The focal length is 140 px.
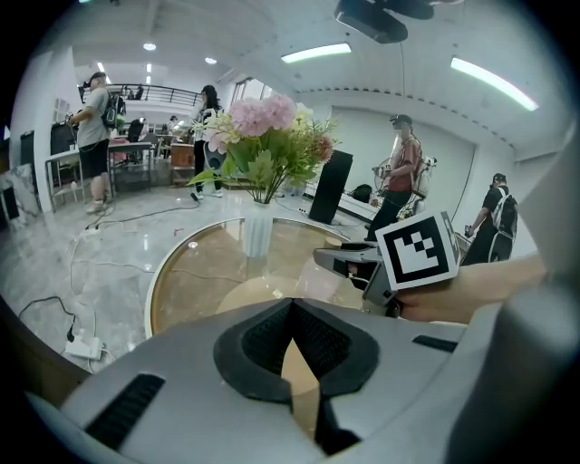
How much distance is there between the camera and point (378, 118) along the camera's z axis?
224.1 centimetres

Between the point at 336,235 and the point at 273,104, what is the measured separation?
19.62 inches

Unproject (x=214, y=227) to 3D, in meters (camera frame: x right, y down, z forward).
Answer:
(-0.231, -0.012, 0.386)

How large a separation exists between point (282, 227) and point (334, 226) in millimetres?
1659

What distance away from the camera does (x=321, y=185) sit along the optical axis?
1.832 meters

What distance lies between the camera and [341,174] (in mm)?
1718

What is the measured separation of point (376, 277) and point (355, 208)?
3.187 metres

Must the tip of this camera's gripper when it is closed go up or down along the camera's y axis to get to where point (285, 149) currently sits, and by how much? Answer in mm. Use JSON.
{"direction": "up", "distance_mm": 184}

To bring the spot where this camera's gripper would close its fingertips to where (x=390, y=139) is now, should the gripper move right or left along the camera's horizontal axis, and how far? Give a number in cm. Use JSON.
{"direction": "right", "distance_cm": 218.3}

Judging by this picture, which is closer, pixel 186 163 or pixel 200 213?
pixel 200 213

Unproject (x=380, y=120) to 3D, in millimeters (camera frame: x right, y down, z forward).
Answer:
(2016, -2511, 2234)

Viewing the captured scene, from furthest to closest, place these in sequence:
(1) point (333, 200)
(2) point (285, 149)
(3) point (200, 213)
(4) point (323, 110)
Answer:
(4) point (323, 110) → (1) point (333, 200) → (3) point (200, 213) → (2) point (285, 149)

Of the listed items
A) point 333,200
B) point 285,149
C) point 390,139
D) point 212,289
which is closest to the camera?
point 285,149

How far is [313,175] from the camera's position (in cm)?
25.7

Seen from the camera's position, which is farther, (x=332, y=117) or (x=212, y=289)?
(x=332, y=117)

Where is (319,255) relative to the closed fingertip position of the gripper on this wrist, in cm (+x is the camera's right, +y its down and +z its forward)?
(3.8, -1.7, 10.0)

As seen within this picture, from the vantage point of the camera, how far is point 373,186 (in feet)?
9.215

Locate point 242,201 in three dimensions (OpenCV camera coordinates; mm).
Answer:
(-748, -473, 2056)

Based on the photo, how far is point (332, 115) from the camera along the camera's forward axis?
280.4 cm

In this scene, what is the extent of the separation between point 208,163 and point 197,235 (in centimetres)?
168.3

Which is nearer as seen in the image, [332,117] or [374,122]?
[374,122]

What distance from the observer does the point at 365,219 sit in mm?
2830

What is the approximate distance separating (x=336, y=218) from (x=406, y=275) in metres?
2.452

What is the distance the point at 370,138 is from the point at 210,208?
350.6 centimetres

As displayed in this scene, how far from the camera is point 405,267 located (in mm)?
105

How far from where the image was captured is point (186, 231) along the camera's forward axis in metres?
1.030

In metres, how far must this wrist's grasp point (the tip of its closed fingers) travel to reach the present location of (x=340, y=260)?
0.088
